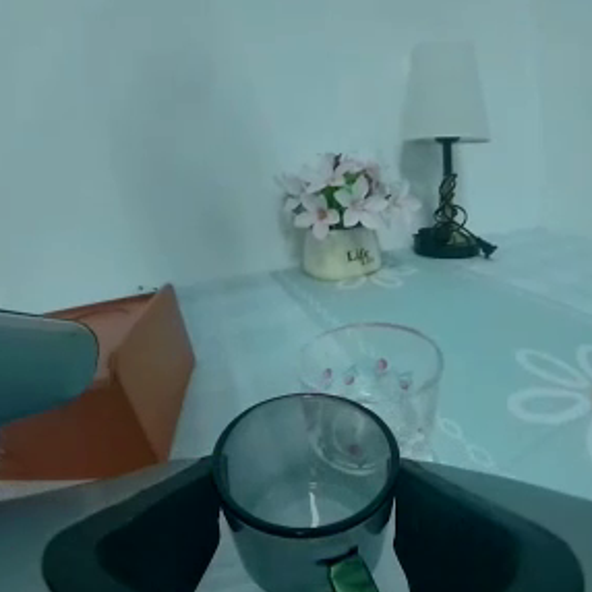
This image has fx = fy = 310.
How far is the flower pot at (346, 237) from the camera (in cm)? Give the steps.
Actual span ≈ 12.2 cm
Edge pixels: (301, 253), (379, 253)
Apparent span = 379 - 301 = 78 px
Distance from the camera = focal length * actual span / apparent span = 310 * 12.2 / 78 = 48.5 cm
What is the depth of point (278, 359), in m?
0.286
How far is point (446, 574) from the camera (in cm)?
6.1
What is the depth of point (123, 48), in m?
0.350
